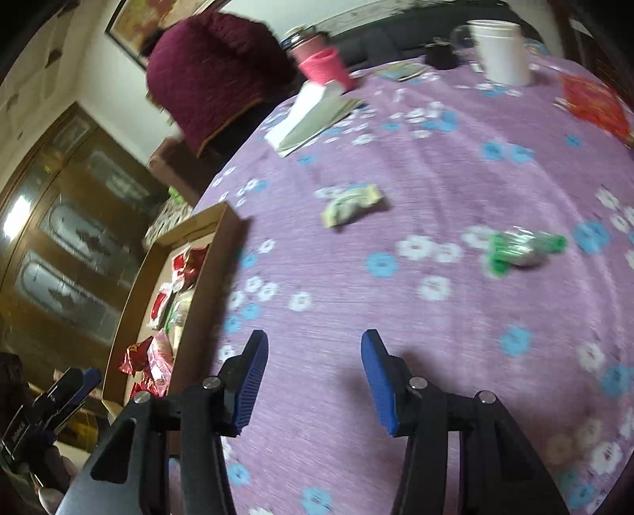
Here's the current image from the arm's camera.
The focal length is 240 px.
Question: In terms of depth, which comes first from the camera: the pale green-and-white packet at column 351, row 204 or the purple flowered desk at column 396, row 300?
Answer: purple flowered desk

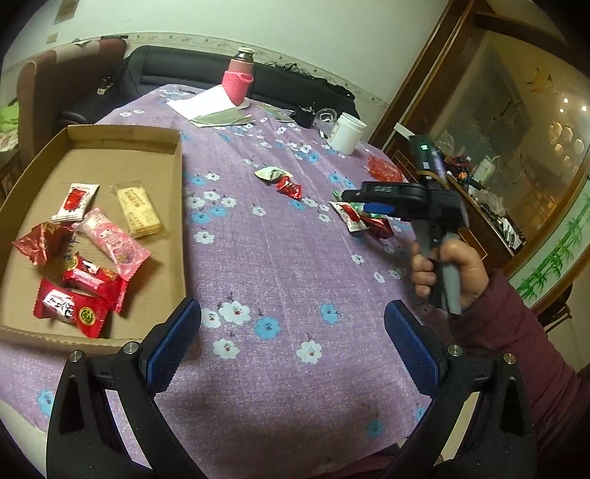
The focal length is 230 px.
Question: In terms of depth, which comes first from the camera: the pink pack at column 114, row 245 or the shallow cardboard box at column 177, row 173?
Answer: pink pack

